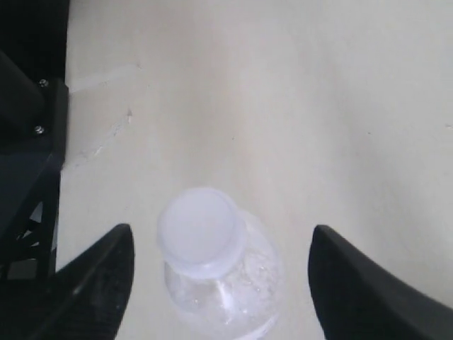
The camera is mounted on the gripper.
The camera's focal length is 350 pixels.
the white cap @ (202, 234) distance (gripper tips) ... 0.4 in
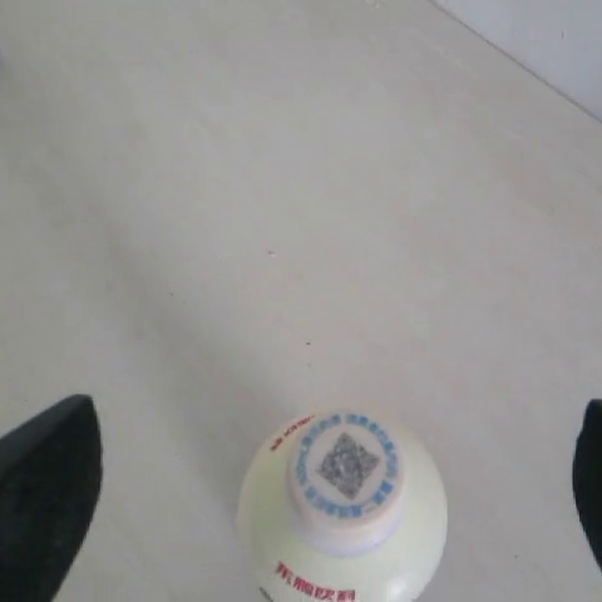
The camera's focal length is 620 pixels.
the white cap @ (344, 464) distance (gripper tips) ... 1.2 in
